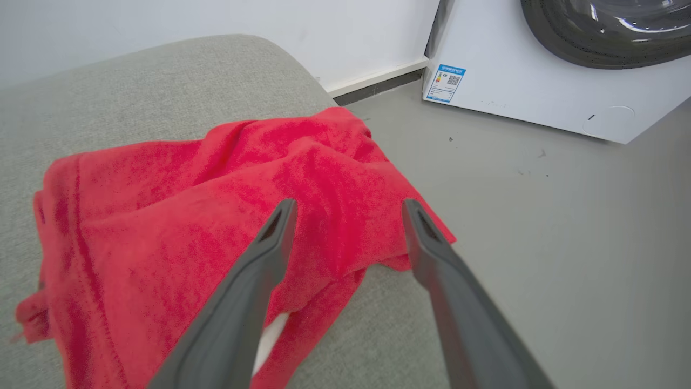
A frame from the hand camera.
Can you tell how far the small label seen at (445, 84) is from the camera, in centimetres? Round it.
Roughly 86 centimetres.
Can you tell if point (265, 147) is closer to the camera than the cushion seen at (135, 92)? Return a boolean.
True
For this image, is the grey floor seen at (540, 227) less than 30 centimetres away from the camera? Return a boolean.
False
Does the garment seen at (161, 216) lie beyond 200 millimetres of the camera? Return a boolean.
False
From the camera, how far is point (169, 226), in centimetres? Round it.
Around 13 centimetres.
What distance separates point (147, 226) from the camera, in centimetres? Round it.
Approximately 13 centimetres.
